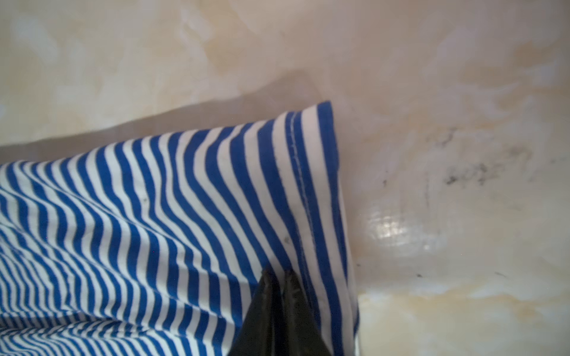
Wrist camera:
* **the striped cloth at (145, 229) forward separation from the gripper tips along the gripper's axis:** 0.018 m
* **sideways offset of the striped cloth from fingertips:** Left 0.066 m
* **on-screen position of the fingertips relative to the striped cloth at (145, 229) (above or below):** Below
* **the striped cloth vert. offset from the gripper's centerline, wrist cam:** Up 0.016 m
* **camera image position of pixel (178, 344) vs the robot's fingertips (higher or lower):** Lower
